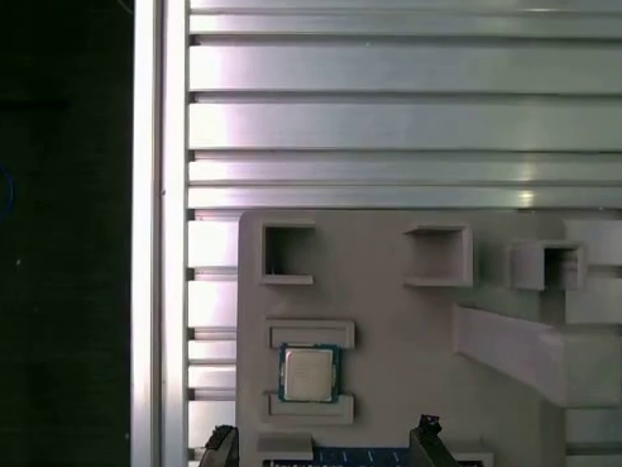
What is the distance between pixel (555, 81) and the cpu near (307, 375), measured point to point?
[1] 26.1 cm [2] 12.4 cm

1

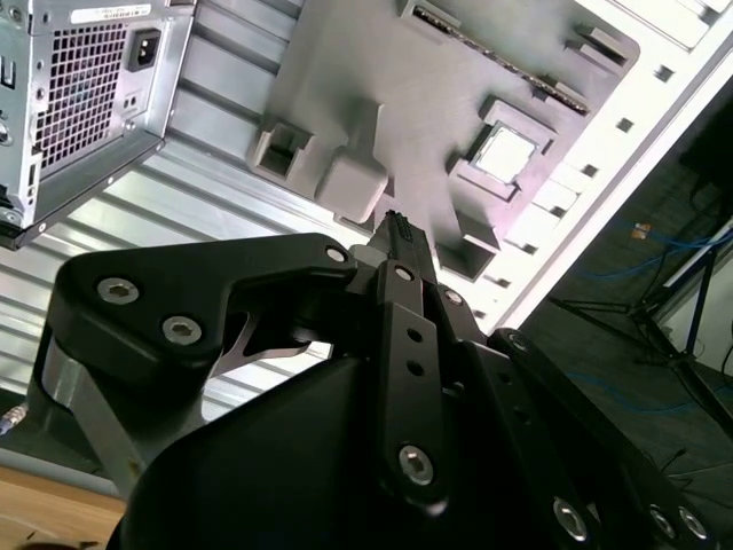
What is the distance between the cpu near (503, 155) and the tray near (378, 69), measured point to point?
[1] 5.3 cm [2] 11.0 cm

2

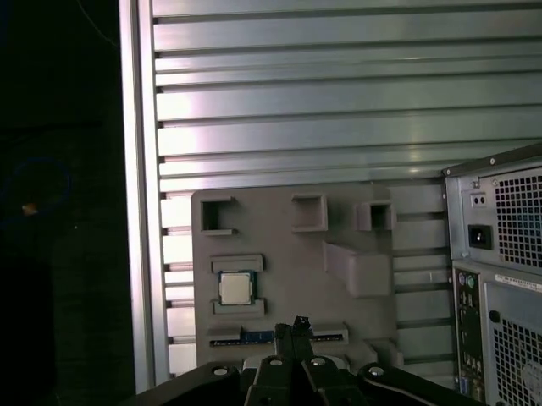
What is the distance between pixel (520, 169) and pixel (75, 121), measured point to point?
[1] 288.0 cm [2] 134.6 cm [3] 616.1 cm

2

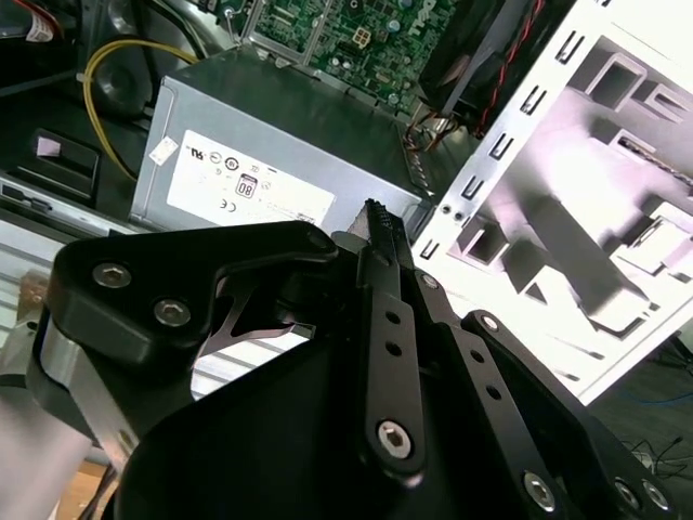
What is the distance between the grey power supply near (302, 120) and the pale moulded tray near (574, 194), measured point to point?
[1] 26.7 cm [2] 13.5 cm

1

